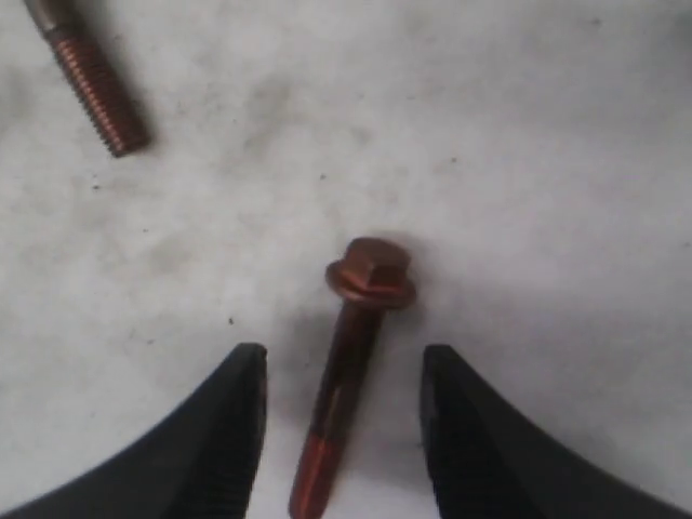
Estimate depth: the copper bolt at [354, 367].
A. 5 inches
B. 2 inches
Answer: A
How far is point [148, 266] from the copper bolt at [354, 367], in inches? Round it.
Answer: 2 inches
Need the closer of point [613, 270] and point [65, 442] to the camera.
A. point [613, 270]
B. point [65, 442]
Answer: A
Point [560, 222] is less than 9.3 inches from camera, true?
A. Yes
B. No
Answer: A
What is the distance between point [65, 442] and point [613, 270], measured point to point?
A. 3 inches
B. 6 inches
C. 2 inches
D. 1 inch
Answer: B
Out of point [62, 57] and point [197, 374], which is closer in?
A. point [62, 57]
B. point [197, 374]
Answer: A
